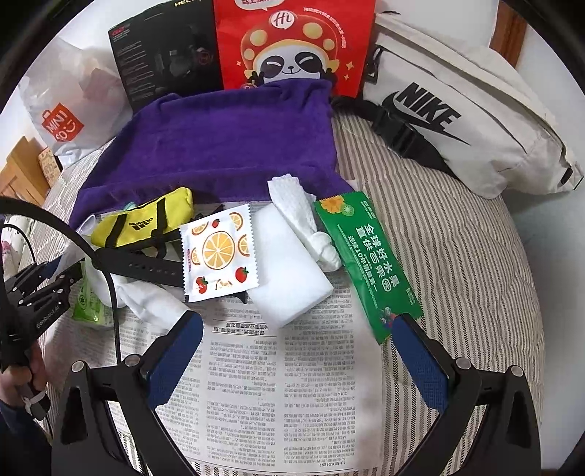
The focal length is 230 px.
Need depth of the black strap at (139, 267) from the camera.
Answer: Approximately 14.3 cm.
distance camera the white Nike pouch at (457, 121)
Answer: It's 19.6 cm away.
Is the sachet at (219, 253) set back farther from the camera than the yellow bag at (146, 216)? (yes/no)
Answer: No
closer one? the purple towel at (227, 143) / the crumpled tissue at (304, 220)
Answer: The crumpled tissue, it seems.
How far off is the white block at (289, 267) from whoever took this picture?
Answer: 15.0 cm or so.
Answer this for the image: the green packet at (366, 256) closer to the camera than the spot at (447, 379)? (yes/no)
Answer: No
